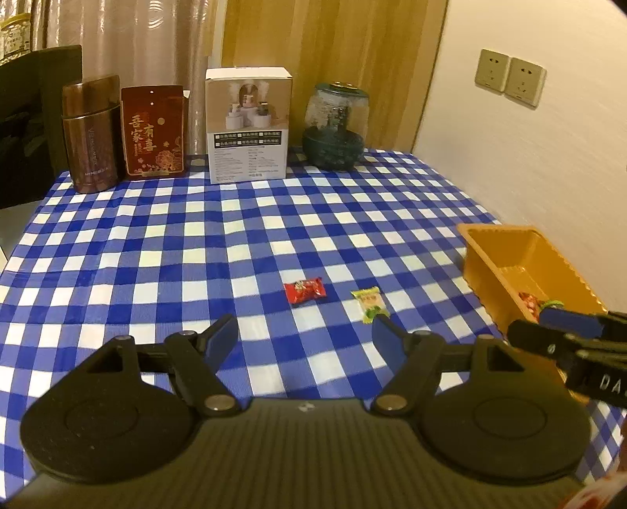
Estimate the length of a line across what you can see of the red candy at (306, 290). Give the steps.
Real size ~ 4.0 cm
Edge pixels: (286, 295), (324, 287)
Size in pixels = sqrt((324 - 286)**2 + (295 - 287)**2) = 39 px
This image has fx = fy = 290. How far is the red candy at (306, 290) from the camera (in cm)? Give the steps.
Depth = focal length * real size / size in pixels = 290 * 4.0 / 39 = 29.7 cm
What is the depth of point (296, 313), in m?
0.290
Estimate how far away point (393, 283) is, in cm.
34.0
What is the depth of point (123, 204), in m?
0.394
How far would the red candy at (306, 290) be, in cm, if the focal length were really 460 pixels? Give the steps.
Depth = focal length * real size / size in pixels = 460 * 4.0 / 39 = 47.2 cm
